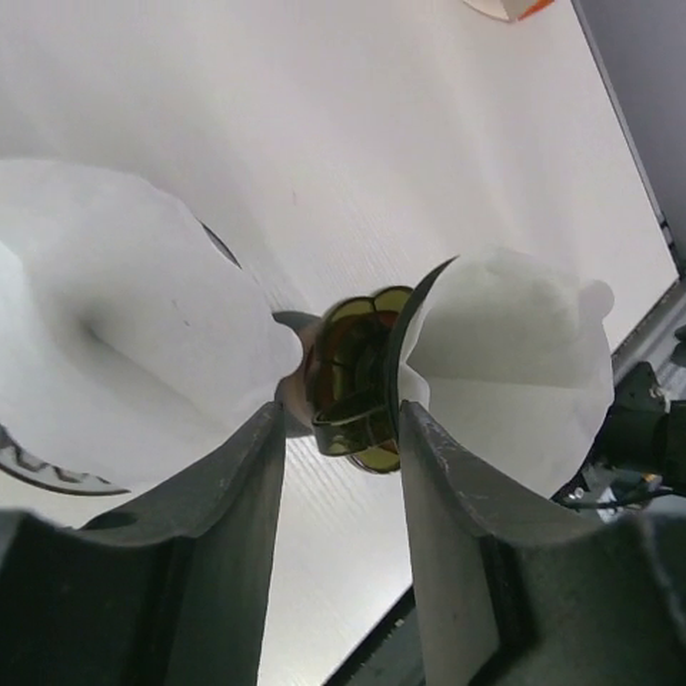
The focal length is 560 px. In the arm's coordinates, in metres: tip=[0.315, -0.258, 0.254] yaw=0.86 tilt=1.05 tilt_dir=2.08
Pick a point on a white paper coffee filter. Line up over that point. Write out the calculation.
White paper coffee filter: at (87, 315)
Where the gripper would land: (154, 399)
Error right in the picture ≈ -0.051 m
Error up in the picture ≈ 0.039 m
Picture right, in the arm's axes = (cos(yaw), sin(yaw)) = (cos(0.86), sin(0.86)) = (0.652, 0.758)
Picture up, in the arm's axes = (-sin(yaw), cos(yaw)) = (-0.758, 0.652)
Move = error right · picture right + error up · picture up = -0.051 · (0.652, 0.758) + 0.039 · (-0.758, 0.652) = (-0.063, -0.013) m
Goal = tip + move = (0.315, -0.258) + (-0.063, -0.013) = (0.252, -0.271) m
Distance to move = √((-0.063)² + (-0.013)²) = 0.064 m
Lined up already (within 0.02 m)? 0.064 ≥ 0.02, so no
